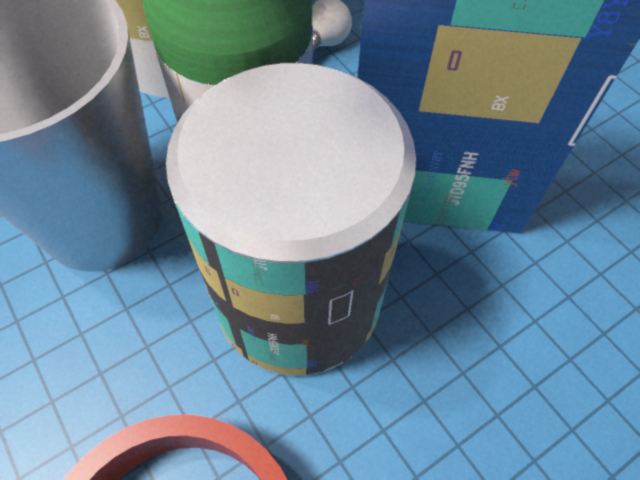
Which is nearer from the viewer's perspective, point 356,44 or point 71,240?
point 71,240

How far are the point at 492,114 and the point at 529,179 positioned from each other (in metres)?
0.044

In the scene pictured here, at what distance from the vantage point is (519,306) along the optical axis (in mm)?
262

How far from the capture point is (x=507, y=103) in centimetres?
20.8

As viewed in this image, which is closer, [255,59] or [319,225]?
[319,225]

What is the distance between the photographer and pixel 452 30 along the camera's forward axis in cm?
18.4

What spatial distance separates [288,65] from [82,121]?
0.068m

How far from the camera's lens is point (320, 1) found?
12.95 inches

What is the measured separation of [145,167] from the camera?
9.38 inches

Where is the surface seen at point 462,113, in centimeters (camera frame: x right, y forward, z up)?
(5.4, 21.5, 4.8)

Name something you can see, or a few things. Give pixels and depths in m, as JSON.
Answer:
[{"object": "bulb", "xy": [330, 23], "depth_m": 0.325}]

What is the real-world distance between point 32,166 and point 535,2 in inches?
6.51

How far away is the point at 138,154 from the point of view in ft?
0.740

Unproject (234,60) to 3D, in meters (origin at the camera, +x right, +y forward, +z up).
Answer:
(-0.030, 0.198, 0.062)

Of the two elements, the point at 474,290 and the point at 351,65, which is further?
the point at 351,65

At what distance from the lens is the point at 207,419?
0.693ft

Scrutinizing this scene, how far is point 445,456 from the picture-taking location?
0.228m

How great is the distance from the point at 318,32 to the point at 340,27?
1.3cm
